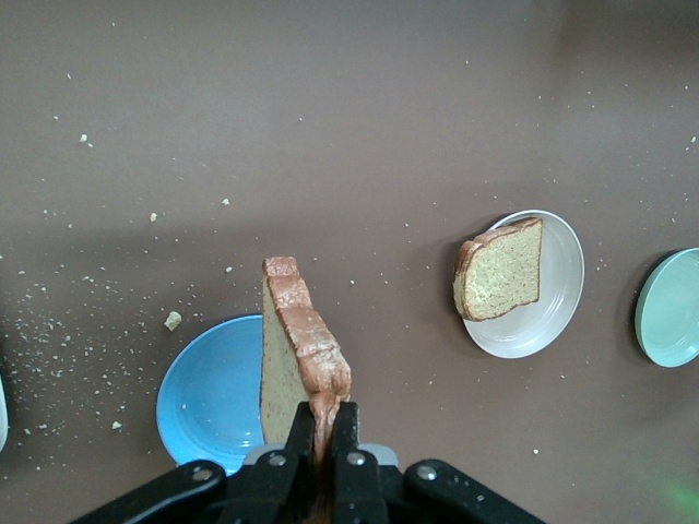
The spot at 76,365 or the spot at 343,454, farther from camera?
I think the spot at 76,365.
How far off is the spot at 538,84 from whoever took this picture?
Depth: 0.517 metres.
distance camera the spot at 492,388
Close to 0.590 metres.
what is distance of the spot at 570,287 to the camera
I'd say 0.576 metres.
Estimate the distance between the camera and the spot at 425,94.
It's about 0.468 metres away.
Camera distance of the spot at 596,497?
The camera is 0.720 metres from the spot at 596,497.
